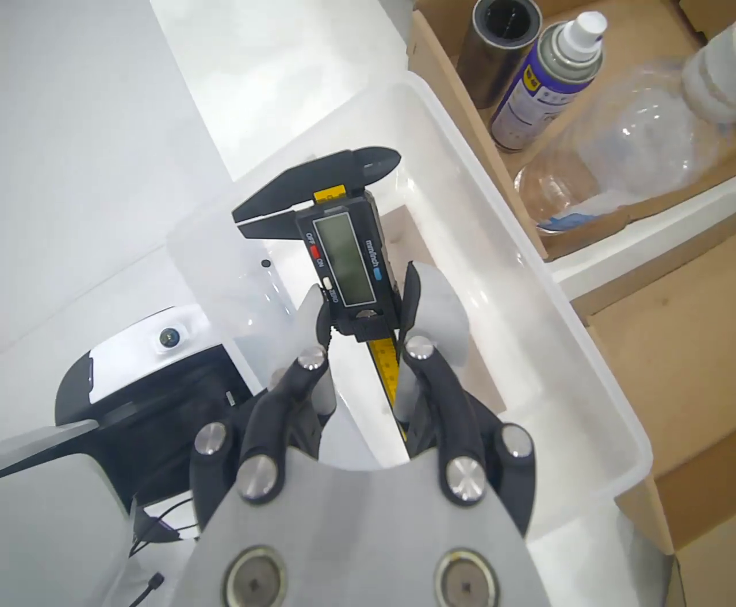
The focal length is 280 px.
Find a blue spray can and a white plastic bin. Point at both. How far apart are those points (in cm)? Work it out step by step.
Blue spray can: pixel (563, 62), depth ≈ 15.2 cm
White plastic bin: pixel (601, 437), depth ≈ 18.0 cm
Offset across the image ≈ 24.2 cm
Depth offset = 18.0 - 15.2 = 2.8 cm
Distance = √(offset across the image² + depth offset²) = √(24.2² + 2.8²) = 24.4 cm
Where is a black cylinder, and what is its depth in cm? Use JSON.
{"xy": [502, 32], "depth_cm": 19.6}
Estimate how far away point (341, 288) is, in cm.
11.2
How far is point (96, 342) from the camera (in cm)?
106.9
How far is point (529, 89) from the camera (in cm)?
17.8
